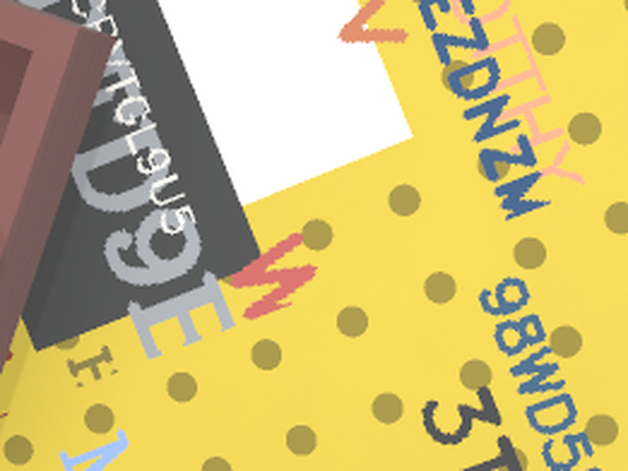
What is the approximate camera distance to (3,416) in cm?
30.7

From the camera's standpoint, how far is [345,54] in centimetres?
29.0

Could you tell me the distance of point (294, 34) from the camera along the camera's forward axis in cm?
29.1

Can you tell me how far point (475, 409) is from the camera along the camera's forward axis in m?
0.30

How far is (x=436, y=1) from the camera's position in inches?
11.30

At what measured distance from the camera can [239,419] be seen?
0.989ft

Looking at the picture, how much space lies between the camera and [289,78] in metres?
0.29

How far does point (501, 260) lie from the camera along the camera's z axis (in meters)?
0.29
